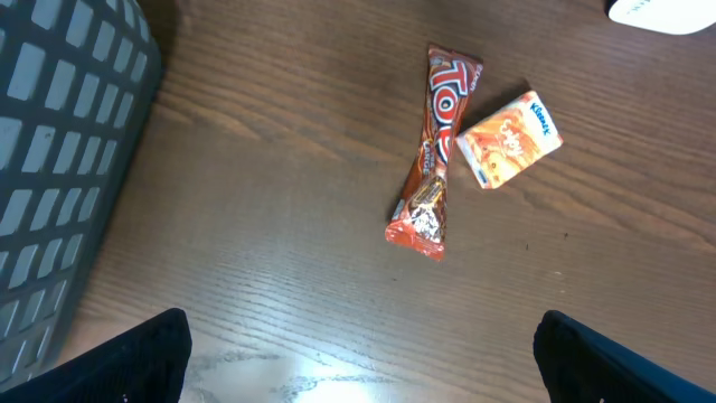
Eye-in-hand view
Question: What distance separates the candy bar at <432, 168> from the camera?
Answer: 30.6 centimetres

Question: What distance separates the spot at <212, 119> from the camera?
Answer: 31.8 centimetres

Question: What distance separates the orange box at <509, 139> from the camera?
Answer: 29.9 centimetres

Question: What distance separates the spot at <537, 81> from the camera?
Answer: 33.0 centimetres

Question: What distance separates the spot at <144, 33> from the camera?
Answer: 26.2 centimetres

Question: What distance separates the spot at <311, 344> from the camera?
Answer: 32.4 centimetres

